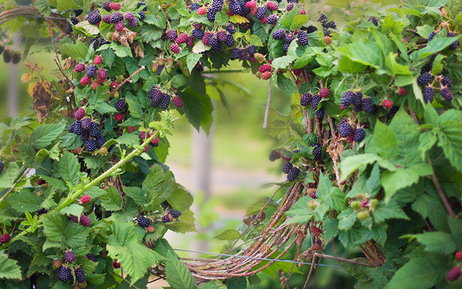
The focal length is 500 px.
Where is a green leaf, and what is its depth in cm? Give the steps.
Pixel: (386, 141)
Edge pixels: (377, 121), (392, 159)
Size in the image = sqrt((392 - 377)^2 + (159 - 121)^2) = 41 px
Actual size ≈ 7.0 cm
Depth = focal length * actual size / size in the image = 500 * 7.0 / 41 = 85.4 cm
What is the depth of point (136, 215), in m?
1.14
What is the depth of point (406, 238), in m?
0.98
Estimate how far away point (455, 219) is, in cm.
85.6
